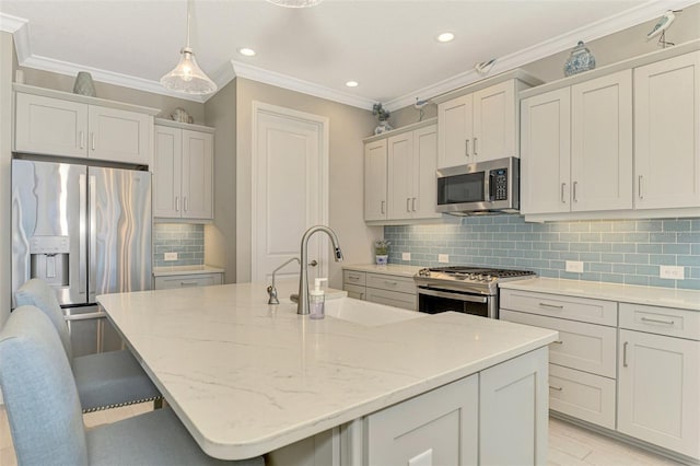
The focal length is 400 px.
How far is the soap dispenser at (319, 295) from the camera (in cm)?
164.0
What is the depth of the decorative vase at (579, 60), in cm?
277.7
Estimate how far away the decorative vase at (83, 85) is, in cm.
330.5
